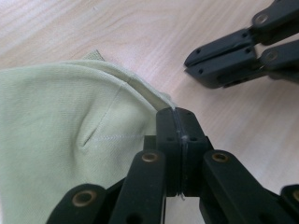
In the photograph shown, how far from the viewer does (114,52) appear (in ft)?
0.480

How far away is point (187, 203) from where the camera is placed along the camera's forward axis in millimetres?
127

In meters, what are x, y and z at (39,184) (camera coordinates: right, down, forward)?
(-0.052, 0.034, 0.096)

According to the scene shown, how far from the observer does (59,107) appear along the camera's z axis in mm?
101

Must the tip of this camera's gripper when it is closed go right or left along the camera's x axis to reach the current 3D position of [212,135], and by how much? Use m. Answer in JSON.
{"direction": "right", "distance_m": 0.032}

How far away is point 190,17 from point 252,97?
0.081 meters

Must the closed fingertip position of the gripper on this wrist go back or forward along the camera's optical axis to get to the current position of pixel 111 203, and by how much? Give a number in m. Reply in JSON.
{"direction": "back", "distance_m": 0.053}

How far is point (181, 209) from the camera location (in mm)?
126

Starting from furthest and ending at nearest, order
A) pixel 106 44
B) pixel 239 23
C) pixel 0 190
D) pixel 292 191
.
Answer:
pixel 239 23
pixel 106 44
pixel 0 190
pixel 292 191

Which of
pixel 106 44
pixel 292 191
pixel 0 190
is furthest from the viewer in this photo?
pixel 106 44

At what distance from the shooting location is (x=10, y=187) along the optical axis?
0.309ft

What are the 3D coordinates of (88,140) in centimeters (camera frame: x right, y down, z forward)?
(-3.2, 1.5, 10.6)

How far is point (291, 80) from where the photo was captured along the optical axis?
0.099m

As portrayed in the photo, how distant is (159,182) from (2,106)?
85mm

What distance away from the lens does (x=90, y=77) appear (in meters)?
0.105

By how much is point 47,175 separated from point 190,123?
72mm

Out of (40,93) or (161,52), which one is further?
(161,52)

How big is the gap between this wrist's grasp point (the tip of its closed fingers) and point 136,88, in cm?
2.9

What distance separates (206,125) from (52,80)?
3.97 inches

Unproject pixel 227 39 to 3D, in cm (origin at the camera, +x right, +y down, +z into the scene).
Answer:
(4.4, -4.1, 11.2)

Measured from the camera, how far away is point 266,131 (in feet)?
0.488

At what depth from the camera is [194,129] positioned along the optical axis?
83 millimetres

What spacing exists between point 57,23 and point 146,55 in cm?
6.7

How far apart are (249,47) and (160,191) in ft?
0.285

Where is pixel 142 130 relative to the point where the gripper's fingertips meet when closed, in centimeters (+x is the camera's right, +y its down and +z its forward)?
(-1.6, 0.3, 0.3)

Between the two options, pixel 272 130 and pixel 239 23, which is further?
pixel 239 23

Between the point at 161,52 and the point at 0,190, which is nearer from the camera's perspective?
the point at 0,190
